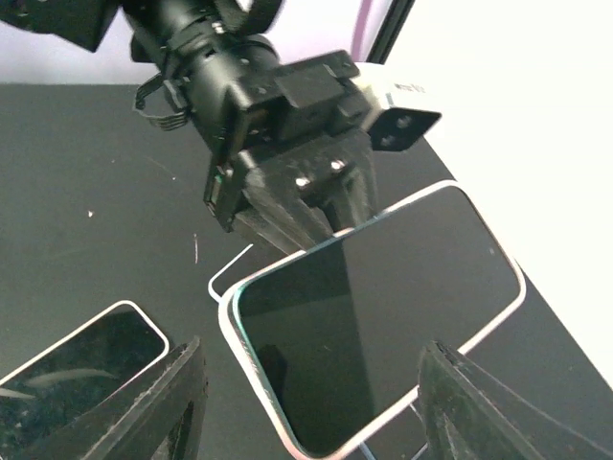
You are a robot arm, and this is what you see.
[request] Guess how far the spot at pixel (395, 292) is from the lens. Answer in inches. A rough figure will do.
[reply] About 6 inches
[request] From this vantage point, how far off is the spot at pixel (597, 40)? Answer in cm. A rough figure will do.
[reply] About 48 centimeters
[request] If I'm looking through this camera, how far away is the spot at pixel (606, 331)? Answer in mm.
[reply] About 510 millimeters
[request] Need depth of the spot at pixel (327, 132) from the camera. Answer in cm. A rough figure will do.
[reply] About 18 centimeters
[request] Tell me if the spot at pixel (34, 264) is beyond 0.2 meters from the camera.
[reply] Yes
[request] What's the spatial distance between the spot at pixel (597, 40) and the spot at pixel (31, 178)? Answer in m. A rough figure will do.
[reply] About 0.73 meters
